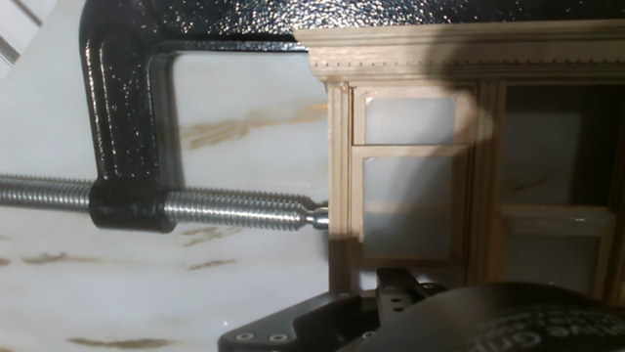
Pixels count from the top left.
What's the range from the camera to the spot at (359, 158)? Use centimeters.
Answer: about 20.3 cm
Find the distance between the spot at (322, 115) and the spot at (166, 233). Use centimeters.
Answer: about 10.3 cm
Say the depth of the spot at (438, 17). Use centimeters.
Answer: about 19.0 cm
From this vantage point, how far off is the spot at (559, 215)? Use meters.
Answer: about 0.197 m
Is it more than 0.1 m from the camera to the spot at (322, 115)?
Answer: yes
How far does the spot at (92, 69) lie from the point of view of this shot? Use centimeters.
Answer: about 21.9 cm
